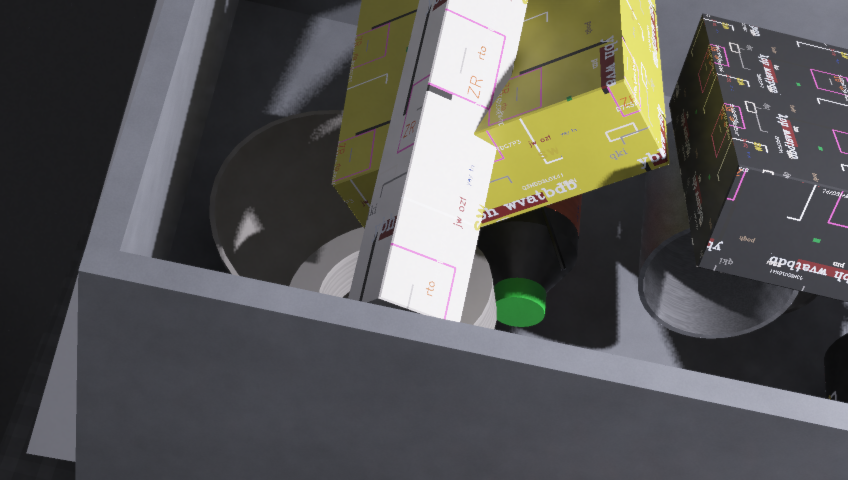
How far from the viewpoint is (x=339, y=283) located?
804mm

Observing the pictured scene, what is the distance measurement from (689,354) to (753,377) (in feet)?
0.138

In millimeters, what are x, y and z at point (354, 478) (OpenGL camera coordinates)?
(-34, -117, -708)

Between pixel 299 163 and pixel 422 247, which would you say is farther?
pixel 299 163

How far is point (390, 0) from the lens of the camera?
2.745ft

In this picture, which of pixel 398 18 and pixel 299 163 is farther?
pixel 299 163

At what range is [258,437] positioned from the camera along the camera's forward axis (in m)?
0.686

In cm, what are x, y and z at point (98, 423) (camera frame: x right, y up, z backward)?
(-15.6, -8.8, -69.3)

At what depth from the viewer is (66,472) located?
775 mm

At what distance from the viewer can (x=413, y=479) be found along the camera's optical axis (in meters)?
0.702

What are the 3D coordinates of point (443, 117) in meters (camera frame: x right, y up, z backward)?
(0.009, 0.059, -0.701)

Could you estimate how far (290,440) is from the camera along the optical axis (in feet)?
2.248

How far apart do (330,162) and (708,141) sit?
0.262 meters

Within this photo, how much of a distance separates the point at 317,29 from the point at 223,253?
237 millimetres

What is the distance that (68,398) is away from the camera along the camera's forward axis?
31.50 inches

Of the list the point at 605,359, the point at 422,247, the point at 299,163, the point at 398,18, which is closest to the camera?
the point at 605,359

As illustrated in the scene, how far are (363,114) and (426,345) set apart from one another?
198 millimetres

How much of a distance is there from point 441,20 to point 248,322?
7.74 inches

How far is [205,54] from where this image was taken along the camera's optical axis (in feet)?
2.678

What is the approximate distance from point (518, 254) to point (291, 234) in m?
0.154

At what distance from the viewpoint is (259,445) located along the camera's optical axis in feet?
2.272

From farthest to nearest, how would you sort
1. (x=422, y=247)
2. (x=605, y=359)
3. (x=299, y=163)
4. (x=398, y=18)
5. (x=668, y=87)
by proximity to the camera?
(x=668, y=87) → (x=299, y=163) → (x=398, y=18) → (x=422, y=247) → (x=605, y=359)

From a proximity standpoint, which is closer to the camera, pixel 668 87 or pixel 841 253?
pixel 841 253
